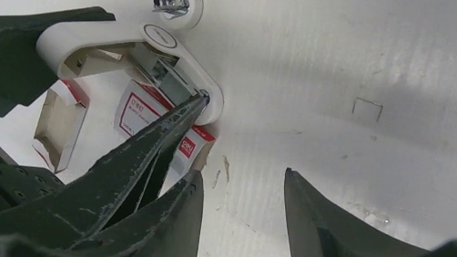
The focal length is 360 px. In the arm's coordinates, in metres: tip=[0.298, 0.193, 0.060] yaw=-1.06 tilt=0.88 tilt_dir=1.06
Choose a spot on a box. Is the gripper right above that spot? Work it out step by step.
Box: pixel (141, 106)
Going straight down, the gripper lands at: (288, 158)
Offset right in the image ≈ -0.093 m
Offset up in the image ≈ 0.024 m
Image right, in the arm's axes = (cos(yaw), sin(yaw)) = (cos(-1.06), sin(-1.06)) = (0.489, -0.872)
Image up, in the arm's axes = (-sin(yaw), cos(yaw)) = (0.872, 0.489)
Move = offset right · image right + offset up · image up = -0.093 · (0.489, -0.872) + 0.024 · (0.872, 0.489) = (-0.025, 0.093) m
New position = tip + move = (0.298, 0.193) + (-0.025, 0.093) = (0.273, 0.286) m
Length of the move = √((-0.025)² + 0.093²) = 0.096 m
Lined up (within 0.02 m)? 0.096 ≥ 0.02, so no
